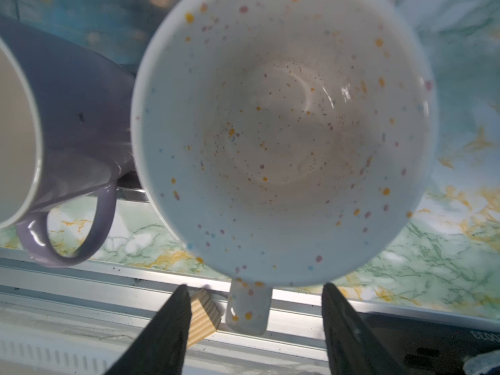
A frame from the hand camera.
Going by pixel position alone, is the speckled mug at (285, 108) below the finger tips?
No

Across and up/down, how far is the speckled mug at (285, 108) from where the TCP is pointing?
Right by 0.9 inches, up by 2.1 inches

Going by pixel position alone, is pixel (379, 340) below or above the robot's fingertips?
Below

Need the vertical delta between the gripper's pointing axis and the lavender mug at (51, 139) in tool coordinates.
Up by 2.3 inches

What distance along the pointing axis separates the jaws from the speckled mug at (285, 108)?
Approximately 3.4 inches

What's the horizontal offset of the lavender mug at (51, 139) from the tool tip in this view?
Left by 3.1 inches

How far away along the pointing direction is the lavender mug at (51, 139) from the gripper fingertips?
Approximately 0.8 inches

